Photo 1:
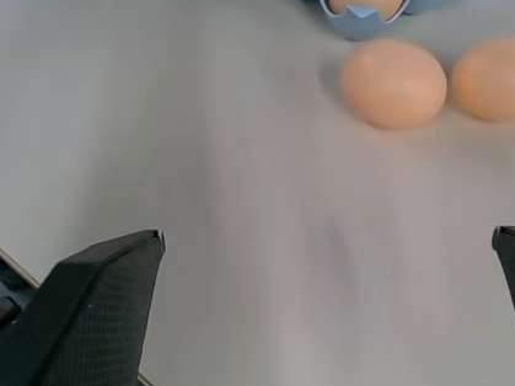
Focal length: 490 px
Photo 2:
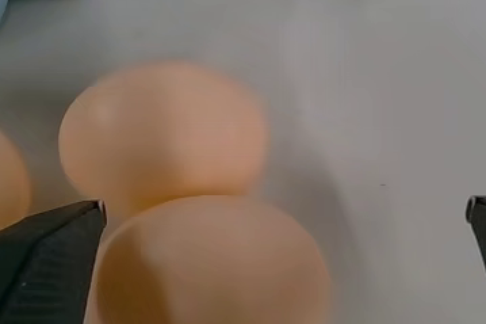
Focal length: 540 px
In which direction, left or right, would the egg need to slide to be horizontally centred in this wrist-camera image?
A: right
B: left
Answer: A
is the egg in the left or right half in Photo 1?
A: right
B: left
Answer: A
